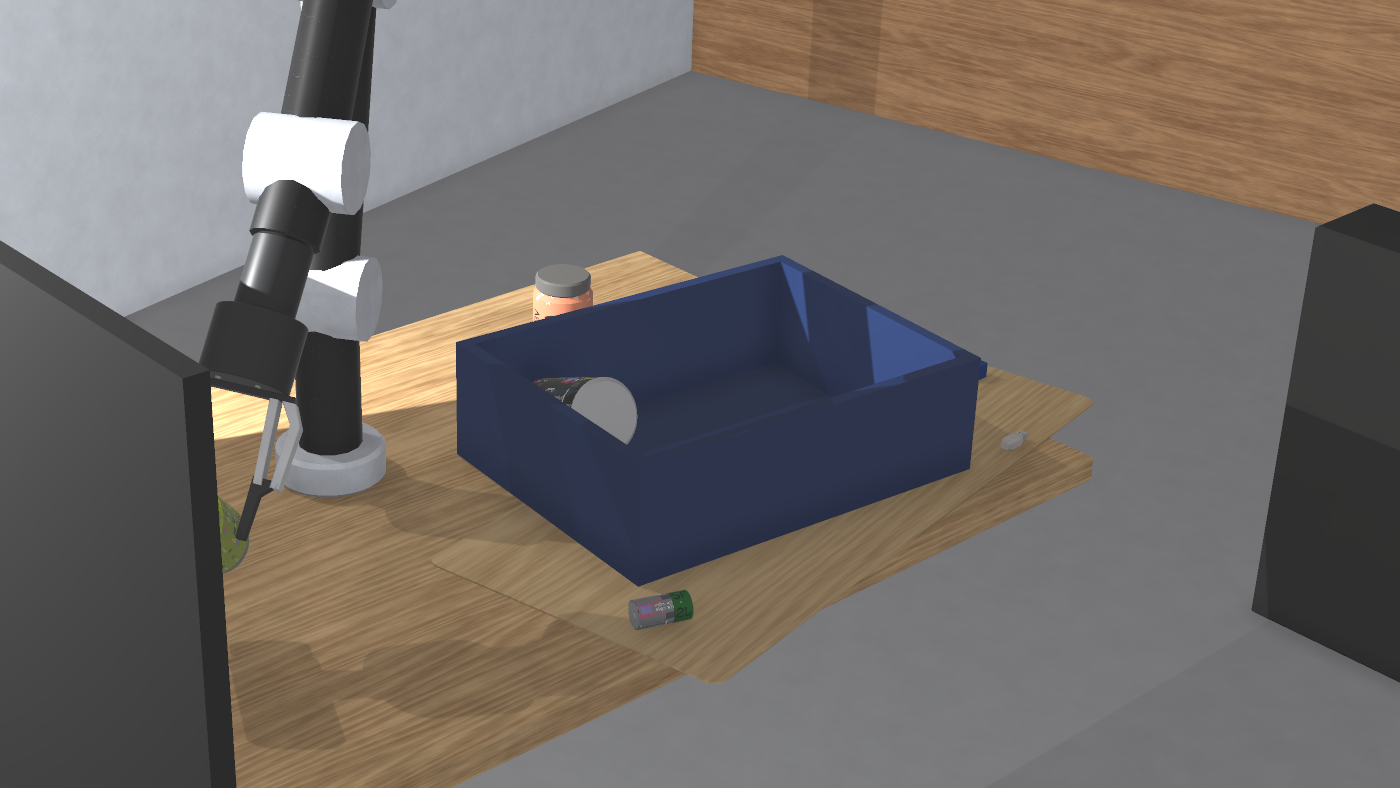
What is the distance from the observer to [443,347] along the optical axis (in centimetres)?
243.7

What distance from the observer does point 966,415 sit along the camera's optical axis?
2.19m

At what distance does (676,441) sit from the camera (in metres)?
2.25

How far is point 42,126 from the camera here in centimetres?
434.0

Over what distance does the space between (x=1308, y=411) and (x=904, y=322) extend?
1.54 m

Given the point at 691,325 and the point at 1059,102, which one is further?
the point at 1059,102

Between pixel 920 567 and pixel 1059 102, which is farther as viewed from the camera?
pixel 1059 102

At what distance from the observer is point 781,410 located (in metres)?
2.32

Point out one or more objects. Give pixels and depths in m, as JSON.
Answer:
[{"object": "plug", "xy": [1013, 440], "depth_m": 2.261}]

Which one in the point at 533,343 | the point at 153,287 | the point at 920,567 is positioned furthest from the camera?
the point at 153,287

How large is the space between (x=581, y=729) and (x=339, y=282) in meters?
1.49

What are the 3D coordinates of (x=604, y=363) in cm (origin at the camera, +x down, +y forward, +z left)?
(-3.0, 227.1, 9.5)

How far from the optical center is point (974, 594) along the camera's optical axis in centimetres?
379.7

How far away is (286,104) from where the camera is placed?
1927mm

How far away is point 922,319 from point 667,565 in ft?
9.33

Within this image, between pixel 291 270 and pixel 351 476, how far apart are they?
1.005 feet

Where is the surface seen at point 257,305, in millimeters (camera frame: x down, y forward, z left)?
(-72, 1863, 362)

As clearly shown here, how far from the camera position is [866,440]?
211.7 centimetres
